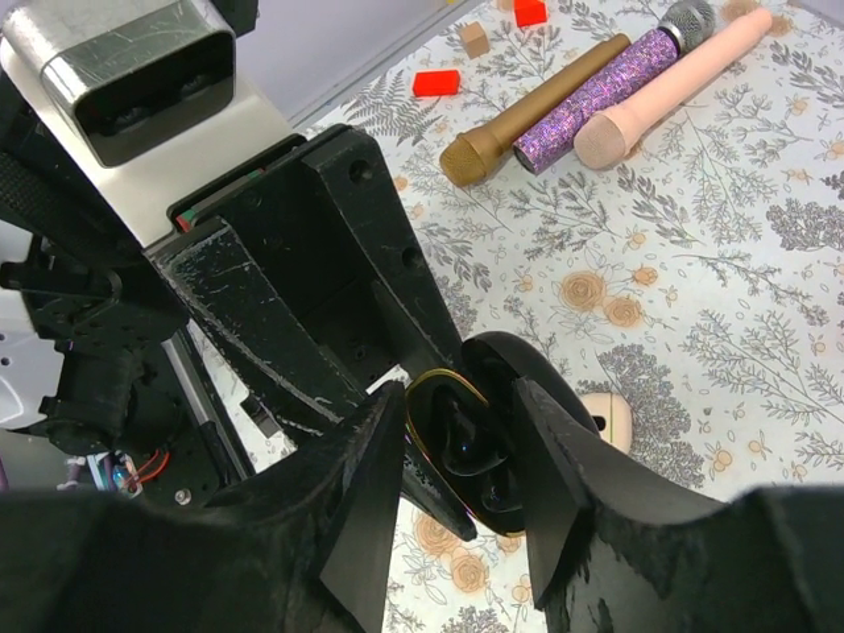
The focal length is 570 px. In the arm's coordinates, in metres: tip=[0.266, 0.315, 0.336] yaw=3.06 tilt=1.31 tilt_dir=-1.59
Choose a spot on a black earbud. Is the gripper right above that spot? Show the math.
Black earbud: pixel (474, 455)
Going straight down, the gripper lands at: (465, 400)
Gap right in the picture ≈ 0.001 m
Gap up in the picture ≈ -0.014 m
Picture right, in the arm's axes = (cos(yaw), sin(yaw)) = (cos(3.06), sin(3.06)) = (-0.997, 0.082)
Picture up, in the arm's axes = (-sin(yaw), cos(yaw)) = (-0.082, -0.997)
Move = gap right × picture right + gap up × picture up = 0.001 × (-0.997, 0.082) + (-0.014) × (-0.082, -0.997) = (0.000, 0.014) m
Goal = tip + move = (0.266, 0.315) + (0.000, 0.014) = (0.266, 0.329) m
Distance to move = √(0.000² + 0.014²) = 0.014 m
Lined up (within 0.02 m)? 0.014 < 0.02, so yes
